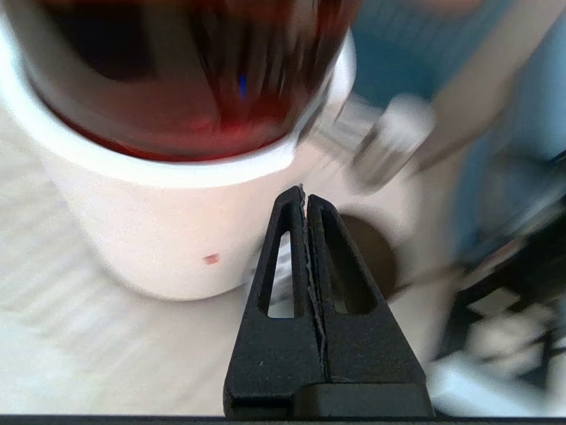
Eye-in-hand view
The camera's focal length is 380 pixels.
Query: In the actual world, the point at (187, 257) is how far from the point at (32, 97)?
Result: Approximately 13.2 cm.
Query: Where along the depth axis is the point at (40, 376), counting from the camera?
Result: Around 33.7 cm.
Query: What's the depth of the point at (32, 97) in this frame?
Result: Looks like 18.2 cm.
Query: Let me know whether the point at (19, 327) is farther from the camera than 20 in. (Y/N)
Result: N
